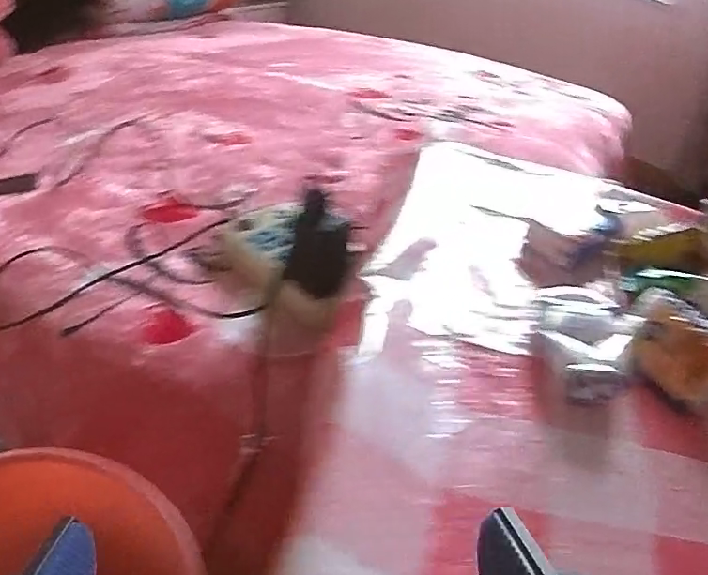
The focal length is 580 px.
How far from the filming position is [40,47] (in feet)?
5.357

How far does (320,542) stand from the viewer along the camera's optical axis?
0.628 ft

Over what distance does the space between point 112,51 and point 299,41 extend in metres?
0.572

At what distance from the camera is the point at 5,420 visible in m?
0.469

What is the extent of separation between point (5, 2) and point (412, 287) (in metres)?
1.660

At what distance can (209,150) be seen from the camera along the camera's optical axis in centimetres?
84.3

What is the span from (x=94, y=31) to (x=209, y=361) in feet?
5.909

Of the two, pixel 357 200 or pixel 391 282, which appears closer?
pixel 391 282

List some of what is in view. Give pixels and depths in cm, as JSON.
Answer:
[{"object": "bed", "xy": [199, 132], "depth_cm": 90.9}]

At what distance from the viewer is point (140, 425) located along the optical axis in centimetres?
40.0

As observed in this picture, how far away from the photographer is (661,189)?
236.0 cm

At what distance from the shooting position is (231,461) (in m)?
0.369

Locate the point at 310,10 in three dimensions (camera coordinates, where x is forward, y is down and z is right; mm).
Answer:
(2912, -1533, -198)

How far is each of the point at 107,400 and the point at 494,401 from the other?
0.961 feet

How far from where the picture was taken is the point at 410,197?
0.483m

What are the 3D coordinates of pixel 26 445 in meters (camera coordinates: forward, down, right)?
(0.456, 0.140, -0.302)

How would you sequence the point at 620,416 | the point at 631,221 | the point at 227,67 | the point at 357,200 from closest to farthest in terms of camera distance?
the point at 620,416
the point at 631,221
the point at 357,200
the point at 227,67

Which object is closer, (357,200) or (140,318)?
(140,318)
